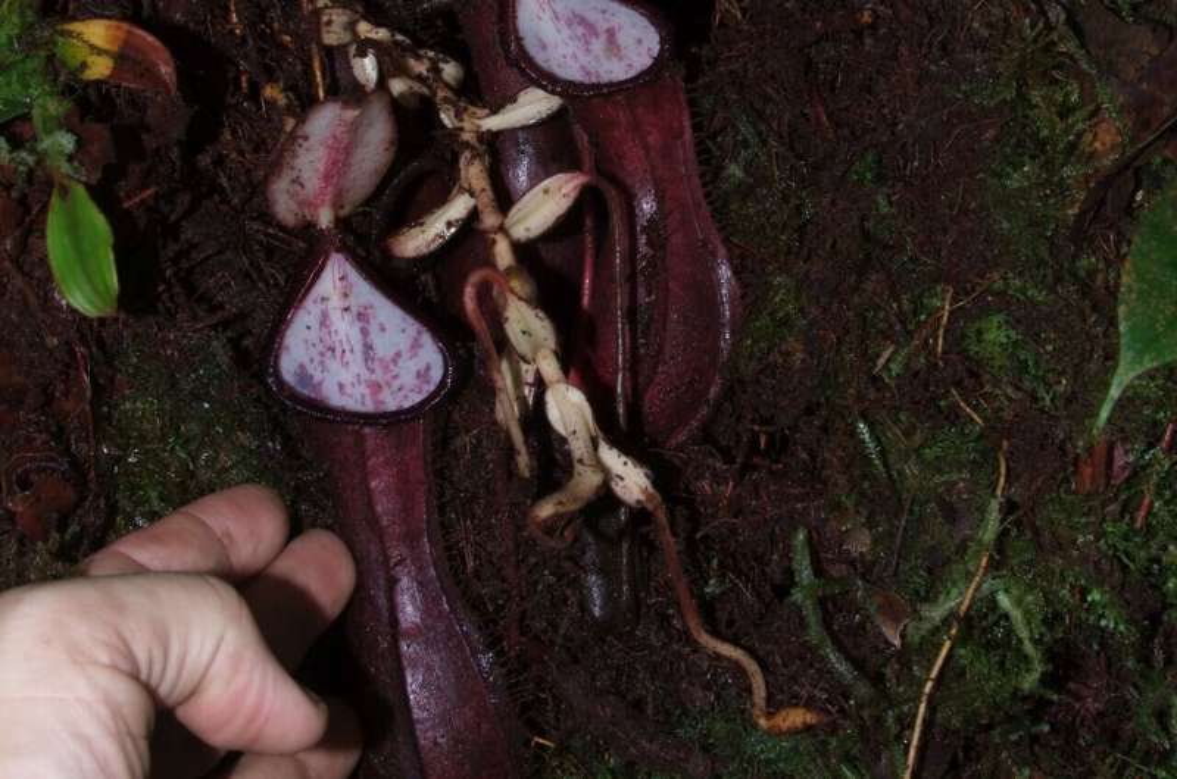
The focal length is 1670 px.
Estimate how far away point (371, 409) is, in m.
0.439
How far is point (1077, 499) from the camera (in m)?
0.462
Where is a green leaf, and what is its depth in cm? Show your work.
Position in the image: (81, 250)
Endpoints: (62, 177), (97, 315)
Size in pixels = √((97 − 62)² + (315 − 177)²) = 142 px
True size ≈ 3.6 cm
Distance from the camera = focal length × true size / size in pixels = 1670 × 3.6 / 142 = 42.3 cm
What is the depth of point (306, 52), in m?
0.461
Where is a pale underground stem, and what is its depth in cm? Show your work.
Position in the image: (550, 359)
Endpoints: (362, 24), (768, 729)
Size in pixels = √((768 − 362)² + (729 − 24)²) = 814 px
True size ≈ 21.7 cm
Distance from the camera = focal length × true size / size in pixels = 1670 × 21.7 / 814 = 44.5 cm
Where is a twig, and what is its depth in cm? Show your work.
Position in the image: (957, 623)
Endpoints: (904, 776), (1004, 444)
Size in pixels = √((1004 − 904)² + (776 − 444)²) = 347 px
True size ≈ 9.7 cm
Distance from the camera = focal length × true size / size in pixels = 1670 × 9.7 / 347 = 46.7 cm
